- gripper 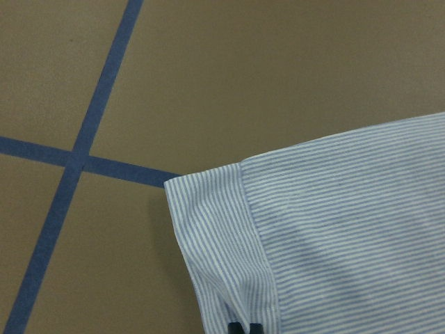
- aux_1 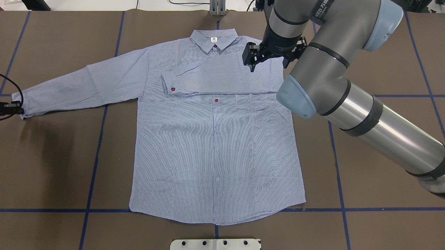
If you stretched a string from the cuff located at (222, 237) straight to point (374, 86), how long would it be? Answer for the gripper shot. 0.141 m.
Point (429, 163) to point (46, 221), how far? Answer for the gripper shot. 0.223 m.
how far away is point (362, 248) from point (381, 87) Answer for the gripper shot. 0.107 m.
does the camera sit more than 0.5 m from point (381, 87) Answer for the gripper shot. No.
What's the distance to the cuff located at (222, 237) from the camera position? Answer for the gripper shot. 0.170 m.
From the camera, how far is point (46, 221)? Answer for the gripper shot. 0.177 m.
